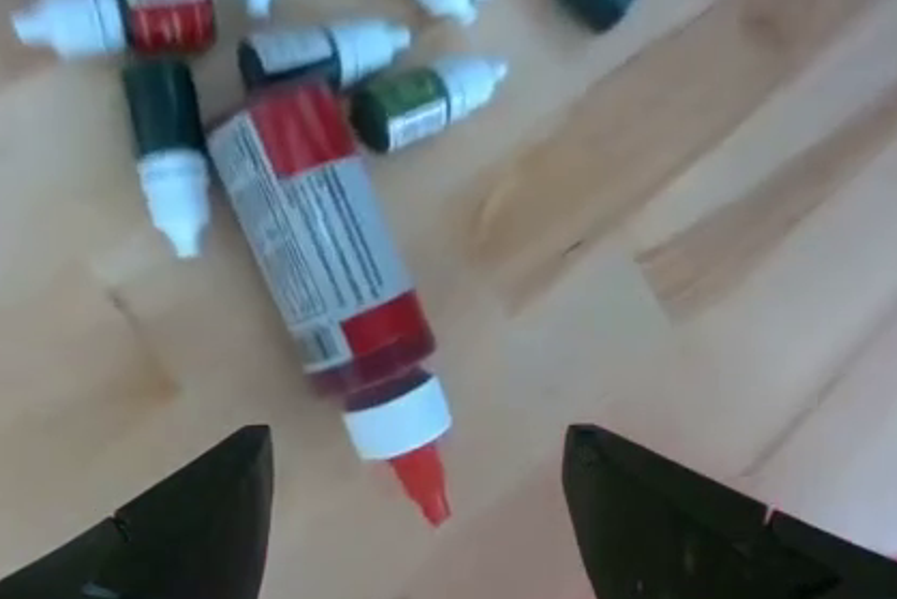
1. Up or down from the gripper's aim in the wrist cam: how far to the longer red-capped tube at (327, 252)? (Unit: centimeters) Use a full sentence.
The TCP, moving up or down in the tool frame to center on the longer red-capped tube at (327, 252), needs to go 1.8 centimetres up.
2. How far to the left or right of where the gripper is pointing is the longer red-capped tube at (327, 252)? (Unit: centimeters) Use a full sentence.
The horizontal offset in the image from the tool tip to the longer red-capped tube at (327, 252) is 2.1 centimetres left.
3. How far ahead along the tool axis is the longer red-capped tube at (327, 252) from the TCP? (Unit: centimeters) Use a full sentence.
Along the tool axis, the longer red-capped tube at (327, 252) sits beyond the tool tip by 7.0 centimetres.
